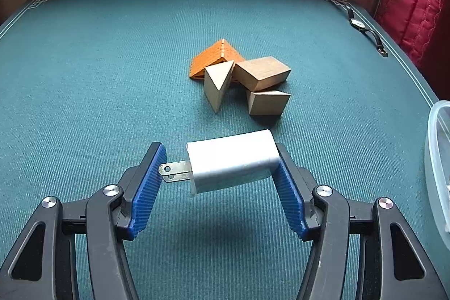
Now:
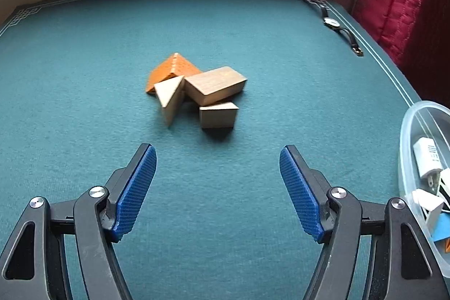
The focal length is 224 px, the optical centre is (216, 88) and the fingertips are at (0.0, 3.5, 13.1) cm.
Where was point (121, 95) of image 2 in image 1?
[162, 79]
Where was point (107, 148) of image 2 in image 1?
[149, 133]
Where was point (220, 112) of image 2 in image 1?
[274, 97]
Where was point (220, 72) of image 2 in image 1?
[267, 61]
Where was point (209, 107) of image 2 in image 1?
[262, 92]
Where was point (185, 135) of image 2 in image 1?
[234, 121]
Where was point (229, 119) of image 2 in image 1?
[280, 106]
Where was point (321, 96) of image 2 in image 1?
[356, 91]
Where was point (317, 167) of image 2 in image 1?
[358, 156]
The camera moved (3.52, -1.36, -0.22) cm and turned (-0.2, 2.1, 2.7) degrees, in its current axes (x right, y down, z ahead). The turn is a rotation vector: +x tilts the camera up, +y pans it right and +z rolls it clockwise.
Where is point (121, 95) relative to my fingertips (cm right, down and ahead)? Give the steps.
Match in image 1: (162, 79)
Lens distortion: too large to triangulate
Depth by eye ≈ 20.6 cm
Right of the camera ≈ -9.3 cm
Down from the camera ≈ 0.7 cm
Offset = (right, down, depth) - fingertips = (-9.3, 0.7, 20.6) - (0.0, 3.5, 13.1) = (-9.3, -2.8, 7.5) cm
Between the fingers? no
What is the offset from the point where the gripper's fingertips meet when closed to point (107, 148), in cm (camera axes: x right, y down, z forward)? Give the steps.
Match in image 1: (149, 133)
Lens distortion: too large to triangulate
Depth by eye ≈ 16.5 cm
Right of the camera ≈ -9.0 cm
Down from the camera ≈ 5.0 cm
Offset = (right, down, depth) - fingertips = (-9.0, 5.0, 16.5) - (0.0, 3.5, 13.1) = (-9.0, 1.5, 3.4) cm
Between the fingers? no
